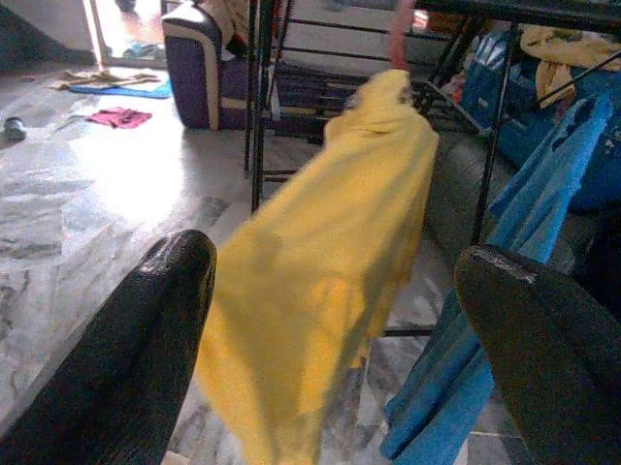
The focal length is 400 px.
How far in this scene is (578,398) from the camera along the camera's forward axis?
6.2cm

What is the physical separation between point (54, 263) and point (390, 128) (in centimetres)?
111.7

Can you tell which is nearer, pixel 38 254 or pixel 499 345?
pixel 499 345

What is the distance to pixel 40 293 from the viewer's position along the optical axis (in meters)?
1.002

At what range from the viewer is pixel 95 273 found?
107.7 centimetres

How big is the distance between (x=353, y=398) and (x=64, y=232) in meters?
0.967

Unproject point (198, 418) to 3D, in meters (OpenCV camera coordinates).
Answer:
(-0.238, 0.384, 0.808)

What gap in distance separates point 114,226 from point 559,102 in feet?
4.088

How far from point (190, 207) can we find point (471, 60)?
0.999 m

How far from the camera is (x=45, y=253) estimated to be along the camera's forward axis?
1113mm

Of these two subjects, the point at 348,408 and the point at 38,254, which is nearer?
the point at 348,408

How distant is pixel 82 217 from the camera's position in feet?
4.116

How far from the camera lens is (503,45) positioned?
101.2 cm

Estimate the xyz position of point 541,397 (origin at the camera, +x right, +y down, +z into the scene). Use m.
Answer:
(0.041, 0.030, 0.071)

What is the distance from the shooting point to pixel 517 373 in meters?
0.078

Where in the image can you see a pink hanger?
(398,30)

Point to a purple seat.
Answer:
(203, 63)

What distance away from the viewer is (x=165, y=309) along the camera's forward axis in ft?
0.228
